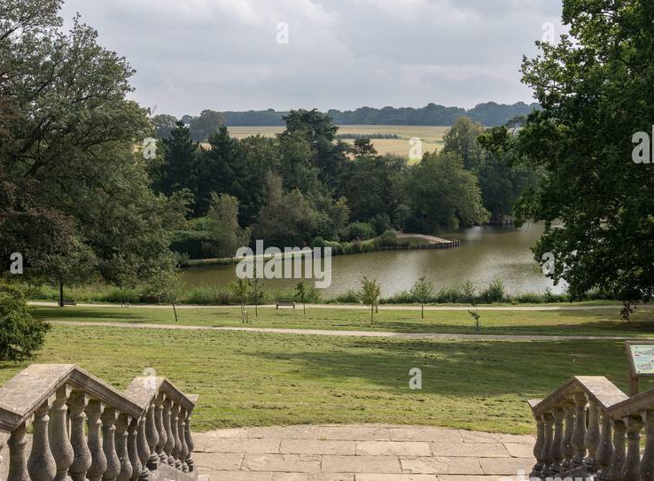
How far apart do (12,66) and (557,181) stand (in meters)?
20.6

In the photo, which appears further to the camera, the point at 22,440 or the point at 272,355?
the point at 272,355

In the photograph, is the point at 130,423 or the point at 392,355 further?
the point at 392,355

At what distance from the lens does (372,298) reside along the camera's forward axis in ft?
103

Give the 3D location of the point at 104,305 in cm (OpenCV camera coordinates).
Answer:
(-1007, 292, 3783)

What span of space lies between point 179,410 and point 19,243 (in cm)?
2125

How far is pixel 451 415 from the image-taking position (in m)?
11.8

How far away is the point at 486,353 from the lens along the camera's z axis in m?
20.6

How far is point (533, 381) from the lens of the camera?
16.1 metres

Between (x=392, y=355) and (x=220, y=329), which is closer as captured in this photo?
(x=392, y=355)

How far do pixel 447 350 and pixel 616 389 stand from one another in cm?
1563

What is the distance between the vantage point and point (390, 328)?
2669 cm

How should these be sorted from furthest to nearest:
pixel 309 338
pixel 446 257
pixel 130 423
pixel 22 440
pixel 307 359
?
pixel 446 257, pixel 309 338, pixel 307 359, pixel 130 423, pixel 22 440

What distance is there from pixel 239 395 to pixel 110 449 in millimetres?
7751

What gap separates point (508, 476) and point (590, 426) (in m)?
2.47

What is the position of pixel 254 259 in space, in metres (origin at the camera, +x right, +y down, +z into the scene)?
(-5.00, 1.37, 58.61)

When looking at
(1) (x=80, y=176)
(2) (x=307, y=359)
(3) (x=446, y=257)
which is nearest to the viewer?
(2) (x=307, y=359)

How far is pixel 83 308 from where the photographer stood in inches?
1309

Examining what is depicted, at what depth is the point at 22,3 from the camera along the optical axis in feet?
108

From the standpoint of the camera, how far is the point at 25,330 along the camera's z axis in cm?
1401

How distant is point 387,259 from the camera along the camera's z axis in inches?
2714

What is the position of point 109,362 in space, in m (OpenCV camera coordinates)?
(-3.82, 2.15, 14.65)

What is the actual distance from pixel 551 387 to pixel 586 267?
1170cm
